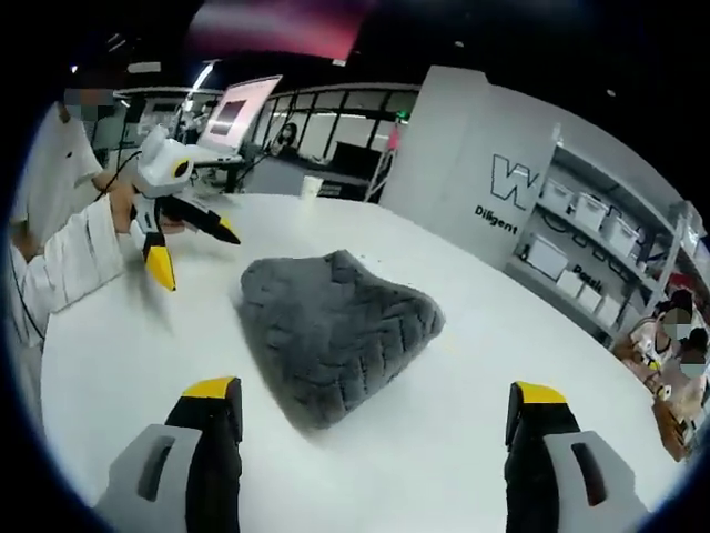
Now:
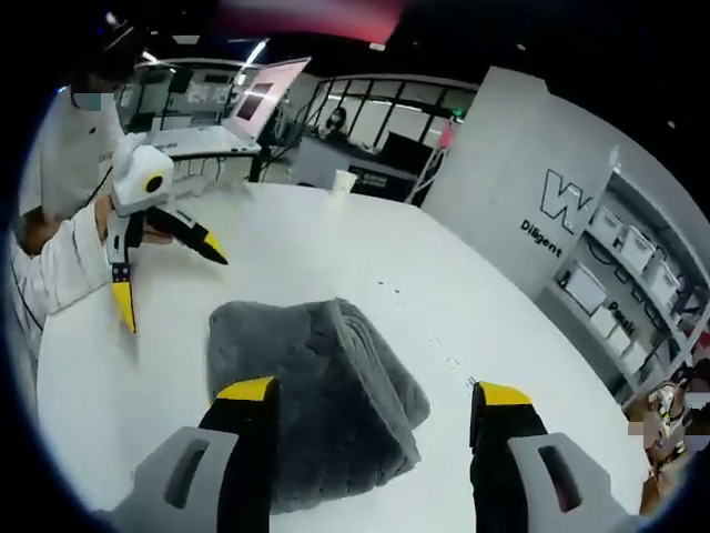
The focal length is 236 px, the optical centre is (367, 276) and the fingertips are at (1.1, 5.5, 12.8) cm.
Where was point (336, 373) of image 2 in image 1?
[360, 289]
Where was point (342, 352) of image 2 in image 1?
[361, 277]
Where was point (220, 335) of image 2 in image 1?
[259, 281]
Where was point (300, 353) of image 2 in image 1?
[328, 286]
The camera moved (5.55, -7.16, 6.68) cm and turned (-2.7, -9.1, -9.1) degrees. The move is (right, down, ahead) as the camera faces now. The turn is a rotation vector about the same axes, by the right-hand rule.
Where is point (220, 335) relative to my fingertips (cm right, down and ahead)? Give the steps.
Same point in image 1: (259, 281)
Lens distortion: too large to triangulate
Estimated depth ≈ 17.5 cm
Right of the camera ≈ -13.1 cm
Down from the camera ≈ 5.3 cm
From the fingertips = (right, down, depth) − fingertips = (-13.1, 5.3, 17.5) − (1.1, 5.5, 12.8) = (-14.2, -0.2, 4.7) cm
Between the fingers? no
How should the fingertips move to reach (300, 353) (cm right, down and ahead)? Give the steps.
Same point in image 1: (328, 286)
Lens distortion: too large to triangulate
Estimated depth ≈ 19.0 cm
Right of the camera ≈ -5.8 cm
Down from the camera ≈ 6.6 cm
From the fingertips = (right, down, depth) − fingertips = (-5.8, 6.6, 19.0) − (1.1, 5.5, 12.8) = (-6.9, 1.1, 6.2) cm
Between the fingers? no
